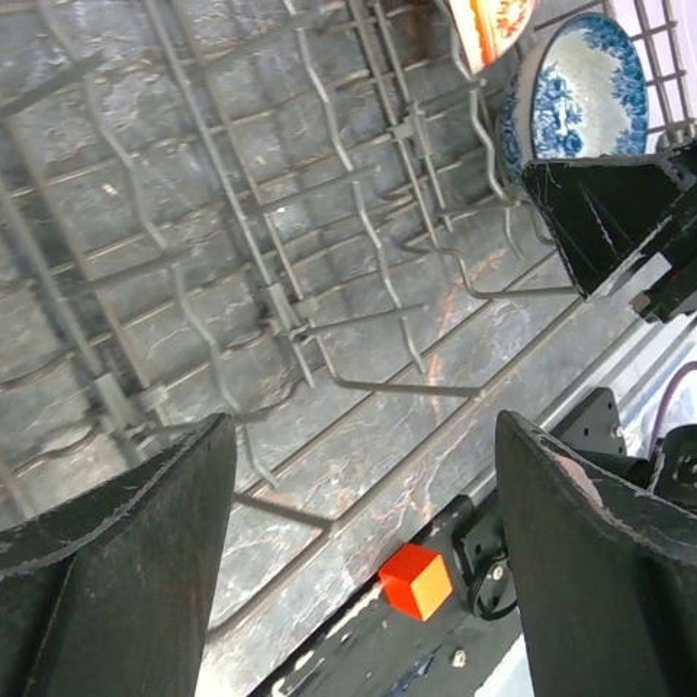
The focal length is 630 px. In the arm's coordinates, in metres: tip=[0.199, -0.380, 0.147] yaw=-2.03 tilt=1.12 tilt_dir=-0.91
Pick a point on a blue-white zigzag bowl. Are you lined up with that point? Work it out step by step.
Blue-white zigzag bowl: at (572, 115)
Where the gripper would land if it went straight down: (139, 414)
Gap right in the image ≈ 0.272 m
Gap up in the image ≈ 0.188 m
Image right, in the arm's axes = (cos(yaw), sin(yaw)) = (cos(-2.03), sin(-2.03)) = (-0.443, -0.896)
Image up, in the arm's axes = (-sin(yaw), cos(yaw)) = (0.896, -0.443)
Move = gap right * image right + gap up * image up = 0.272 * (-0.443, -0.896) + 0.188 * (0.896, -0.443) = (0.048, -0.327) m
Target = tip + move = (0.199, -0.380) + (0.048, -0.327) = (0.247, -0.707) m
Length of the move = sqrt(0.048^2 + (-0.327)^2) = 0.331 m
Lined up (within 0.02 m)? 0.331 >= 0.02, so no
